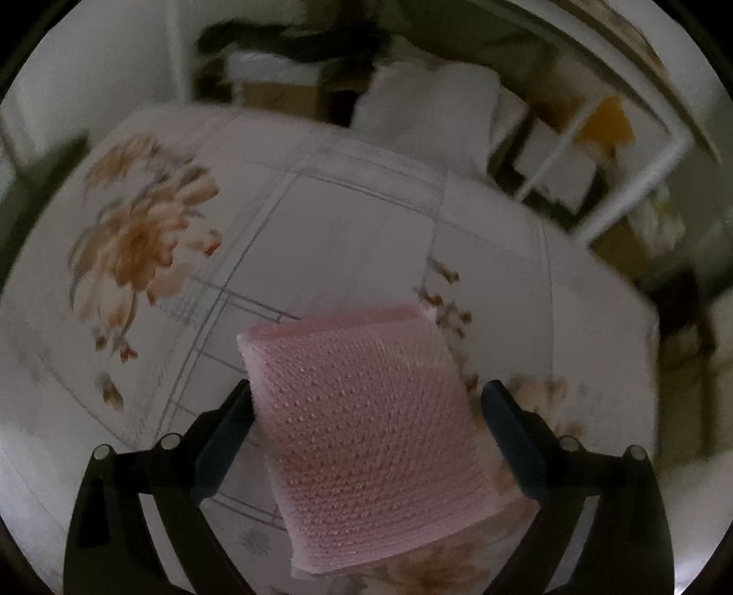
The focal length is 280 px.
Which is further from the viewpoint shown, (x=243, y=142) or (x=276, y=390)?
(x=243, y=142)

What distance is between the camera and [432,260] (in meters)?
0.175

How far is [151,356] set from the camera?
0.396 ft

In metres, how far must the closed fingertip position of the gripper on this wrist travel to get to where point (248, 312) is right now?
0.071

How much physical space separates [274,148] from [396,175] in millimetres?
105

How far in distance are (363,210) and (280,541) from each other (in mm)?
200

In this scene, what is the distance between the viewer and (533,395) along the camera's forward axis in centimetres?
14.8

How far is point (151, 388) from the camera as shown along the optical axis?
114mm

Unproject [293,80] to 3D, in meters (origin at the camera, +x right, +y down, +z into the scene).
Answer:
(-0.186, -0.595, 0.535)

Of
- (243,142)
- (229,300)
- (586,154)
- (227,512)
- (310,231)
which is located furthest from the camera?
(586,154)

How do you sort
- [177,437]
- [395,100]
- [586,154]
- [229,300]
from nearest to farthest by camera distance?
[177,437], [229,300], [395,100], [586,154]

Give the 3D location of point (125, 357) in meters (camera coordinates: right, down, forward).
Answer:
(-0.136, 0.026, 0.116)

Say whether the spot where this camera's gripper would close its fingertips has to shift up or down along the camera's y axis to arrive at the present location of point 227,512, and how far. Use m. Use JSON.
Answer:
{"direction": "down", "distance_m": 0.060}

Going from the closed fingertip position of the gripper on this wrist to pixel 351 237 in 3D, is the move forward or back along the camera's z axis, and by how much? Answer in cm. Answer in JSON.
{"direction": "forward", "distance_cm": 4.1}

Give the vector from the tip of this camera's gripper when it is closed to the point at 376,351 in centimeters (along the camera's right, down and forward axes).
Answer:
(0.5, -1.8, -1.4)

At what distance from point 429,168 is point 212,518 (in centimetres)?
28.6

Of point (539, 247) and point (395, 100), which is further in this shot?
point (395, 100)

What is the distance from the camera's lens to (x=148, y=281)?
0.138 metres

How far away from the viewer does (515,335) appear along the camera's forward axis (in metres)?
0.163

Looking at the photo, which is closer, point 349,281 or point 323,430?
point 323,430

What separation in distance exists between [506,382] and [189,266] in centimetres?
20.2

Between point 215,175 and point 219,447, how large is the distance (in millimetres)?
196

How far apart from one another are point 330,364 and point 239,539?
100mm

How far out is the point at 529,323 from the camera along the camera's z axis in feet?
0.558

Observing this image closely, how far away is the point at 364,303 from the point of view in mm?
154

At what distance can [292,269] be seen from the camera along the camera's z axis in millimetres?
156

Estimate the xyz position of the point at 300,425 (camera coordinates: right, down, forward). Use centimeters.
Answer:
(-2.4, 4.2, 9.6)
